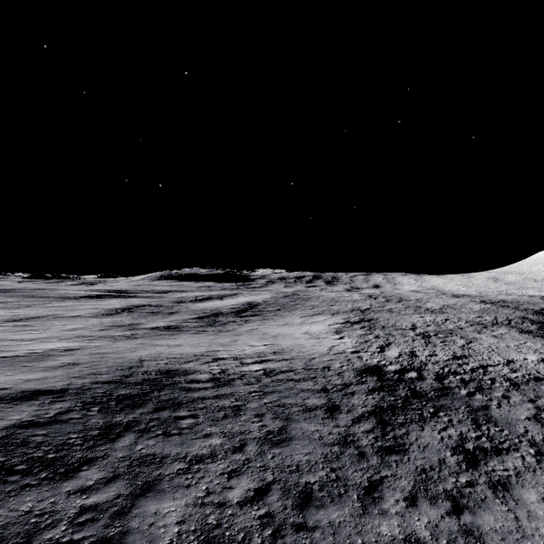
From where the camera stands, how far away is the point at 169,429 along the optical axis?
9.79 m

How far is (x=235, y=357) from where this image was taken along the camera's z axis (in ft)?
64.2

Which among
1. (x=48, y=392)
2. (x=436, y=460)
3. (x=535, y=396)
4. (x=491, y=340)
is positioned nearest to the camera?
(x=436, y=460)

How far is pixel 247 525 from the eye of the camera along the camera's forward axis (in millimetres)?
6270

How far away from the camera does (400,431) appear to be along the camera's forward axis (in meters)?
11.1

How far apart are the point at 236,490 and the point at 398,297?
61.4 metres

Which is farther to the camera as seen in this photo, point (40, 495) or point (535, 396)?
point (535, 396)

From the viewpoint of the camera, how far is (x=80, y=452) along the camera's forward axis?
8078 mm

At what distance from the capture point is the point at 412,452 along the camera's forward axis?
973 cm

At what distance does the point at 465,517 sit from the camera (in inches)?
281

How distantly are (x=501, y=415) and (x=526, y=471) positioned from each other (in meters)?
4.30

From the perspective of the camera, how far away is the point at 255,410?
11.9 meters

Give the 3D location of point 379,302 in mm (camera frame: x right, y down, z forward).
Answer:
(21100, 5921, 53375)

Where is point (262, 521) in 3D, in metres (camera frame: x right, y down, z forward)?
(-0.23, 5.89, 6.42)

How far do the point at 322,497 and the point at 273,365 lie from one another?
1091 cm

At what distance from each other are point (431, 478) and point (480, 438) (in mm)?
4093

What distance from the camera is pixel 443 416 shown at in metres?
12.5

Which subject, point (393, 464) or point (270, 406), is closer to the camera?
point (393, 464)

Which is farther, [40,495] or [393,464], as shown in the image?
[393,464]

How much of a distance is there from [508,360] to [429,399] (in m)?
11.2

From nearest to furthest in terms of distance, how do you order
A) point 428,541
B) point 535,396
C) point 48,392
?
point 428,541, point 48,392, point 535,396

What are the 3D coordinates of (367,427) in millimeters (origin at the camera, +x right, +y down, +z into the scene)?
(3928, 6406, 11172)

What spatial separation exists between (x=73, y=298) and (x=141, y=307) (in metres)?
20.5
